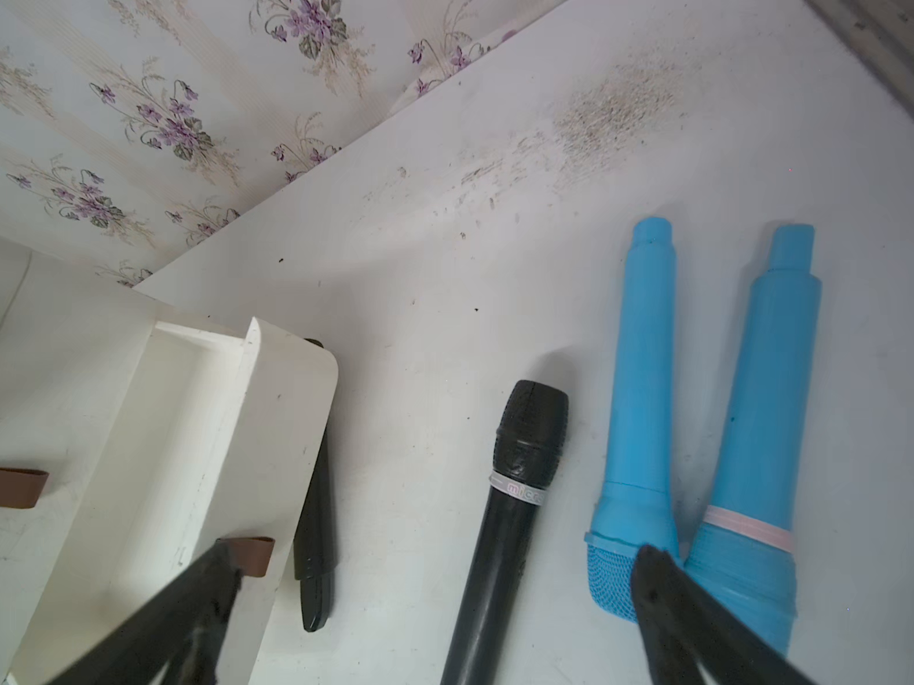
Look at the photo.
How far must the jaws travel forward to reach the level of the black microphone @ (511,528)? 11.5 cm.
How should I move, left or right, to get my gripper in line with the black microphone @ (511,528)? Right.
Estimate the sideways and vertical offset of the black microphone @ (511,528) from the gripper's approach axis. 5.3 cm right / 12.4 cm down.
